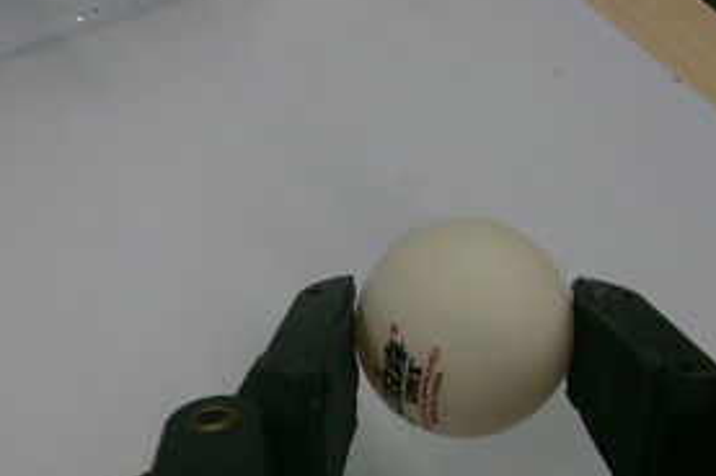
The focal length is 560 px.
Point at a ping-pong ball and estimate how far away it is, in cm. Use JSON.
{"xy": [466, 322], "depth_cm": 8.2}
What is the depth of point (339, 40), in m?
0.235
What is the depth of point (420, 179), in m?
0.209
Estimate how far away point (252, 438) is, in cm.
6.3
